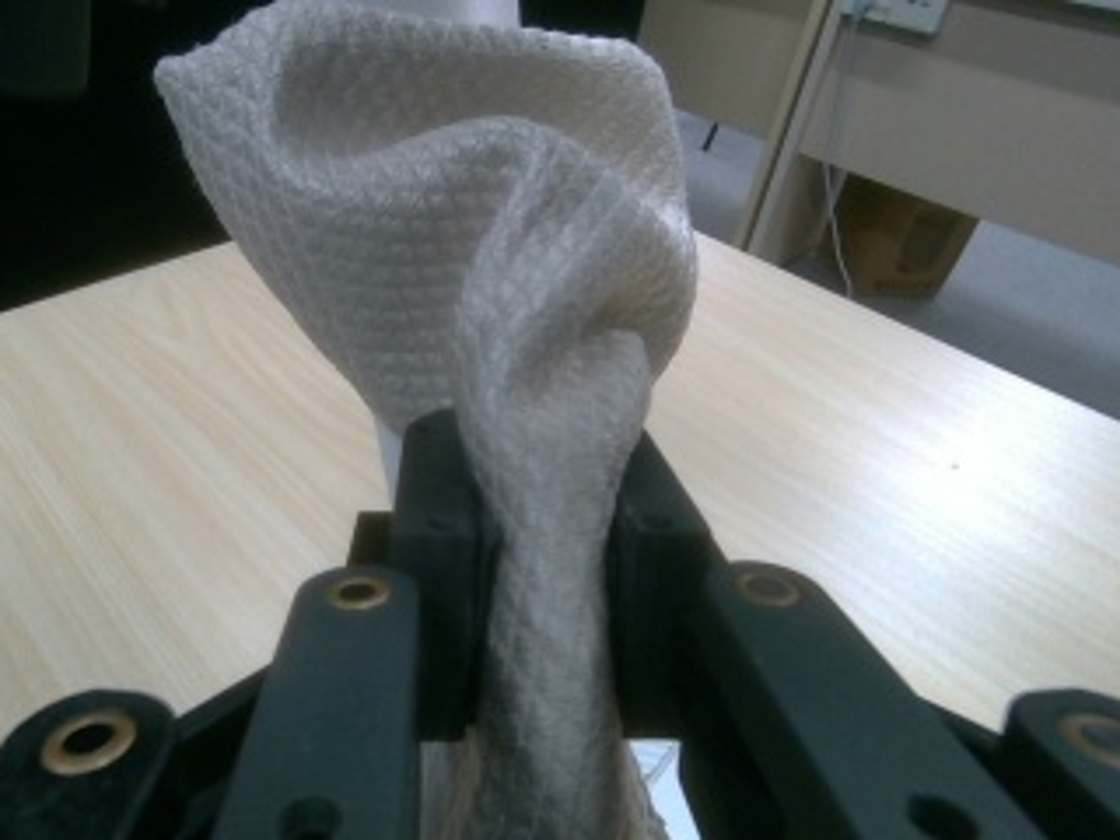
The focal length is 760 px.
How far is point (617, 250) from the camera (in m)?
0.091
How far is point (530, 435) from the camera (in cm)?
8.5
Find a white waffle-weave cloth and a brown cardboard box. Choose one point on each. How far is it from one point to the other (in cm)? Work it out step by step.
White waffle-weave cloth: at (463, 229), depth ≈ 9.1 cm
Brown cardboard box: at (911, 236), depth ≈ 168.3 cm
Difference across the image ≈ 109.6 cm
Depth difference = 168.3 - 9.1 = 159.2 cm
Total distance = sqrt(difference across the image^2 + depth difference^2) = sqrt(109.6^2 + 159.2^2) = 193.3 cm
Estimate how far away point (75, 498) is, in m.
0.324
